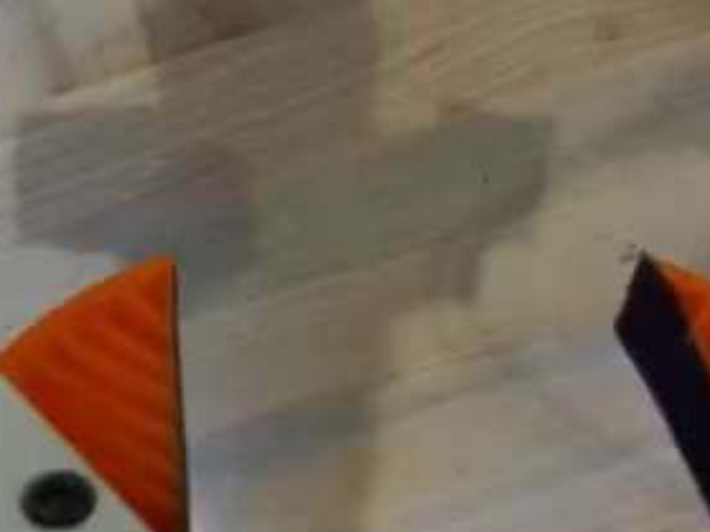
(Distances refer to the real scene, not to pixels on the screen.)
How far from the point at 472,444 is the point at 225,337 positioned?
0.356 feet

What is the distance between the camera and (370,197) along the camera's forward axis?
0.344 meters

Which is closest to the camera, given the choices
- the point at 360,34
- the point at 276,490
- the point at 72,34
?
the point at 72,34

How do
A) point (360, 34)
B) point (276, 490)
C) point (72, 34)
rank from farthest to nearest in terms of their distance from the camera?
1. point (276, 490)
2. point (360, 34)
3. point (72, 34)

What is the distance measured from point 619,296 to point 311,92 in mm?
143

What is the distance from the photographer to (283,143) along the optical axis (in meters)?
0.331

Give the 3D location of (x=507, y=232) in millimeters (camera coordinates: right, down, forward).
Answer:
(55, -12, 360)

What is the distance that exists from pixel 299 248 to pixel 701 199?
0.152 meters

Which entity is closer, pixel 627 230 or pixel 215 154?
pixel 215 154

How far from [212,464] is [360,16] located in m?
0.172

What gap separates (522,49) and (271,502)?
0.191 meters

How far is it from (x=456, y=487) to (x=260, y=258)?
124 mm

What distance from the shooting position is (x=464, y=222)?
1.165ft

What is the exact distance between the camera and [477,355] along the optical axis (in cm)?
36.8

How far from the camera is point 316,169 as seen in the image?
336 mm

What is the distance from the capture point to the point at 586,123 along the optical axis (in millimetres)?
359

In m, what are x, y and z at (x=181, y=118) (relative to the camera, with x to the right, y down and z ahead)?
(-0.060, -0.051, 0.319)

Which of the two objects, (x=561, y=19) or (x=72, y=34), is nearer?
(x=72, y=34)

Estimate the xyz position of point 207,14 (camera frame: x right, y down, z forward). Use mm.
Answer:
(-50, -85, 314)

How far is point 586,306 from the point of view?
1.231 ft

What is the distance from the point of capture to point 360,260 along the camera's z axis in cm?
34.8

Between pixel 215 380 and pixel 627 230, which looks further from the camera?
pixel 627 230

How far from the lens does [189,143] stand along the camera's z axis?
1.055 ft
